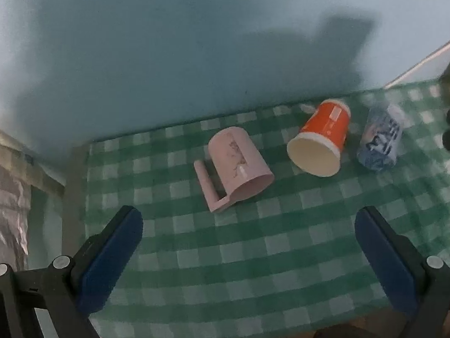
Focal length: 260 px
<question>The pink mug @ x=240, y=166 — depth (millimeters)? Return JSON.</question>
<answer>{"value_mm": 349}</answer>
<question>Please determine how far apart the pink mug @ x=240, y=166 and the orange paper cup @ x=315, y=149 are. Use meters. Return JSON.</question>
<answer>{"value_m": 0.110}</answer>
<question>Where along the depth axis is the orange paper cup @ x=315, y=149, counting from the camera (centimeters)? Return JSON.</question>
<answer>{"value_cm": 36.3}</answer>
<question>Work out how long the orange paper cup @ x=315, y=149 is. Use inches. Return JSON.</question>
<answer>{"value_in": 4.8}</answer>
